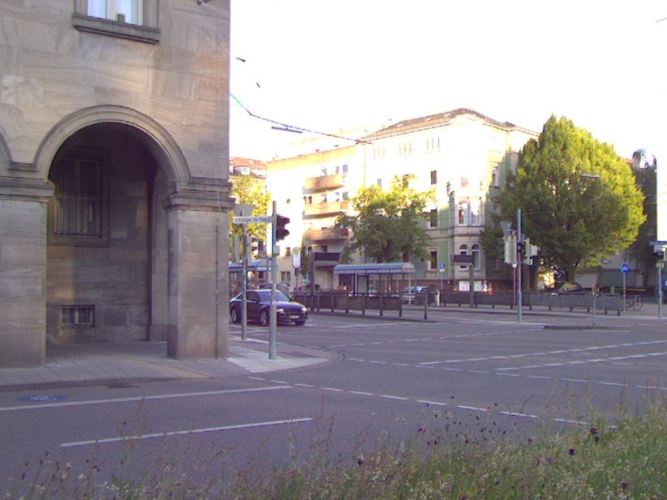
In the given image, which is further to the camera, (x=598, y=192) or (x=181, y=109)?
(x=598, y=192)

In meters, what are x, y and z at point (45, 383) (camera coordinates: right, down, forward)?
(-4.90, 2.18, 11.40)

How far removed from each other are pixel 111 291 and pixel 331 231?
56155 mm

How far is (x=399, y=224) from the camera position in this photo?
207 feet

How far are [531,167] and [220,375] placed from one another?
49.8 metres

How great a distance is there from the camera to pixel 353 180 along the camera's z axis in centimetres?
7299

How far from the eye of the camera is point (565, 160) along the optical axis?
5740cm

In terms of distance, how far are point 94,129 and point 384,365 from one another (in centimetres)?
927

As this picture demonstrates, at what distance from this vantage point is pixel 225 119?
15.3 m

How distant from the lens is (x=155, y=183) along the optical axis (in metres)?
17.7

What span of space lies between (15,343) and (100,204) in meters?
5.15

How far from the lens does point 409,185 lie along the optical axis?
209 feet

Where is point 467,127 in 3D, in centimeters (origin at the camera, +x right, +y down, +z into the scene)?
(1247, -1092, 6527)

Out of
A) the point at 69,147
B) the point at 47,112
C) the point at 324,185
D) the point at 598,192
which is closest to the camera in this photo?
the point at 47,112

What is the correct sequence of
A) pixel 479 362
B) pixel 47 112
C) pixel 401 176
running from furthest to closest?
1. pixel 401 176
2. pixel 479 362
3. pixel 47 112

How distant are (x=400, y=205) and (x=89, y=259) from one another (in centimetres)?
4956

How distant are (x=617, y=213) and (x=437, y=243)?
15850 mm

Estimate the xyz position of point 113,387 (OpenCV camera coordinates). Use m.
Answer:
(-3.55, 2.13, 10.86)

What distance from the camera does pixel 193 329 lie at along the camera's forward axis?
14.7 metres

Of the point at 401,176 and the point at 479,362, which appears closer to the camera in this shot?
the point at 479,362

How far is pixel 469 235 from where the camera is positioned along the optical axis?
63507mm

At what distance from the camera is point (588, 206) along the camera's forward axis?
5914 cm

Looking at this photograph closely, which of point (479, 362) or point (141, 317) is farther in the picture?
point (141, 317)
